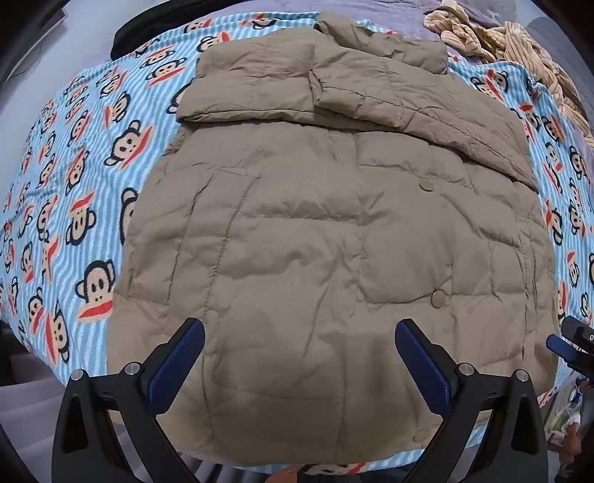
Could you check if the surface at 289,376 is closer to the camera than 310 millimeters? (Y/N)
Y.

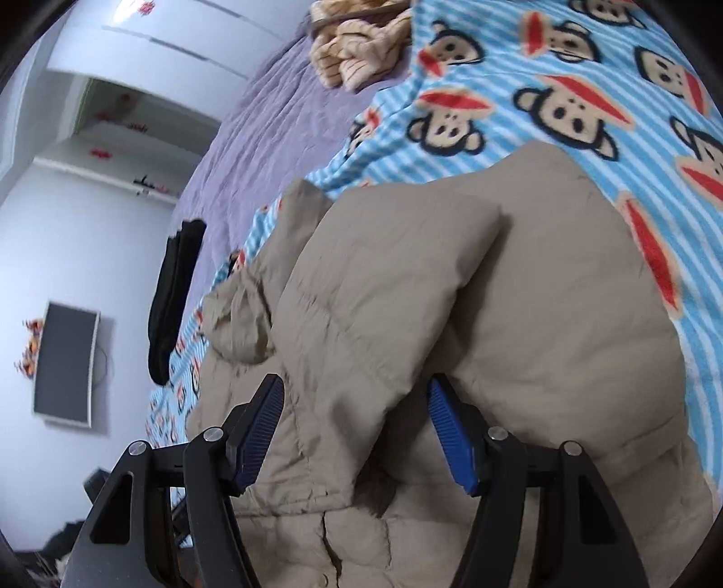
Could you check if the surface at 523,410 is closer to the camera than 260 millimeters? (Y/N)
Y.

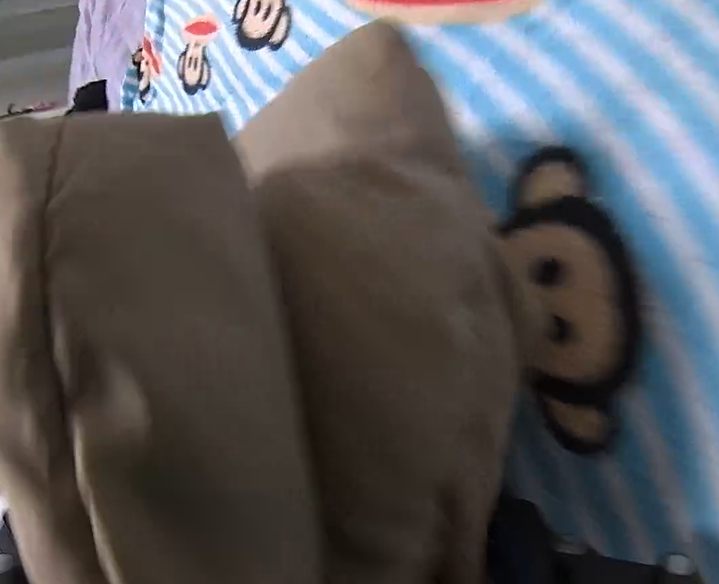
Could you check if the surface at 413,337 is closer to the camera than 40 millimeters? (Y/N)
N.

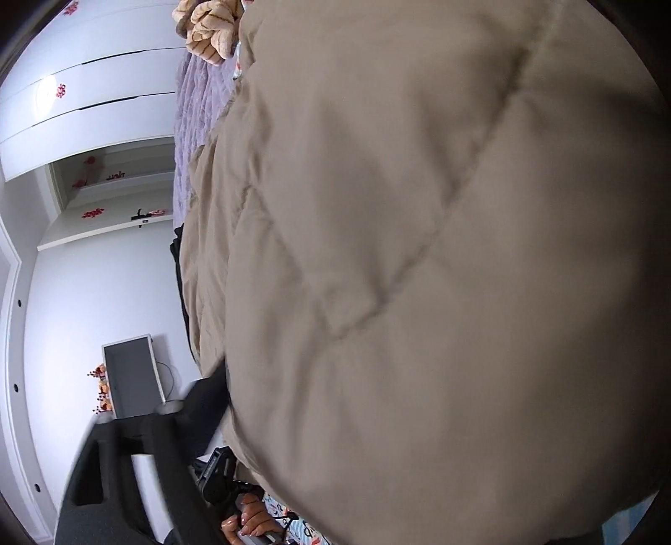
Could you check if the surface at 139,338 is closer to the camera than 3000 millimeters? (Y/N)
Y.

